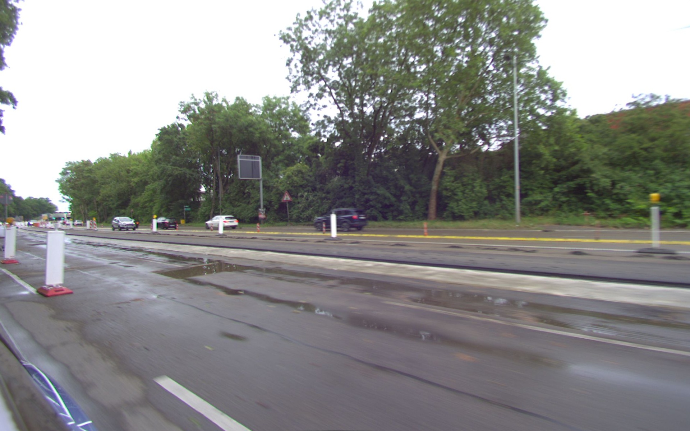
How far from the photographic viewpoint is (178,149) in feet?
177

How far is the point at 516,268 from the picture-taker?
27.3ft

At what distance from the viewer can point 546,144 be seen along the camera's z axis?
2291 centimetres

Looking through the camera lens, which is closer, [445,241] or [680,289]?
[680,289]

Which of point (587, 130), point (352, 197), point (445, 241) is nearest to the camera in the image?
point (445, 241)

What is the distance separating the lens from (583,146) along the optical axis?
21.2m

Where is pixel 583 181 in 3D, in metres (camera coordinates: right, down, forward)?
(14.08, -1.82, 20.73)

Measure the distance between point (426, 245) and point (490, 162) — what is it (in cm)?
1429

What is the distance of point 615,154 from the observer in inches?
837

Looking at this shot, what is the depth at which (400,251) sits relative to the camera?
12.3 metres

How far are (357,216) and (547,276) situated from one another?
58.8ft

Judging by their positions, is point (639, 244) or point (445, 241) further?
point (445, 241)

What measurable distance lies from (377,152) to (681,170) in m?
21.6

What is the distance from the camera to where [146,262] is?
12.5 meters

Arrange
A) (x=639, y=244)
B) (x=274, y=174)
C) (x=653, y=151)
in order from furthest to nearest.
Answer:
(x=274, y=174) → (x=653, y=151) → (x=639, y=244)

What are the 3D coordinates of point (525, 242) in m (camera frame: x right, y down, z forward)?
(7.43, 1.09, 14.30)

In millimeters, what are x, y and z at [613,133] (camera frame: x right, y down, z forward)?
(17567, -5079, 23006)

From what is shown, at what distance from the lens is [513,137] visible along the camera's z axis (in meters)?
23.4

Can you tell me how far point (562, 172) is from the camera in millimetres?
22325

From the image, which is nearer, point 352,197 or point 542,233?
point 542,233

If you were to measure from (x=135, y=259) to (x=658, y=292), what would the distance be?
1514cm

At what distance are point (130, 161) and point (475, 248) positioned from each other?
78.5 m

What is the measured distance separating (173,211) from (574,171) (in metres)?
52.1
